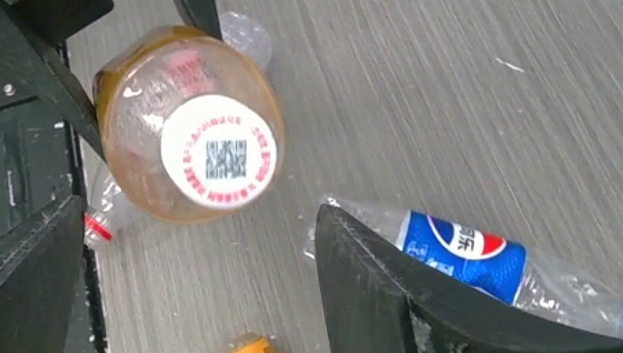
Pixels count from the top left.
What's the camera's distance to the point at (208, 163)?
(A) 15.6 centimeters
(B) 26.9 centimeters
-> A
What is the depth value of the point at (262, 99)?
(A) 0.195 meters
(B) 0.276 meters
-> A
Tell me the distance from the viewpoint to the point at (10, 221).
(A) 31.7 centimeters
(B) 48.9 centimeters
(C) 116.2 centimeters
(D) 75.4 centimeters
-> B
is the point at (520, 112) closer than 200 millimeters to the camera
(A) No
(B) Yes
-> A
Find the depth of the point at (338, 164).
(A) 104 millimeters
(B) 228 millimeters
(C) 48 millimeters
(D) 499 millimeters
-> D
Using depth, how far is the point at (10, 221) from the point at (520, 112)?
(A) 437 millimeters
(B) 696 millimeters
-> A
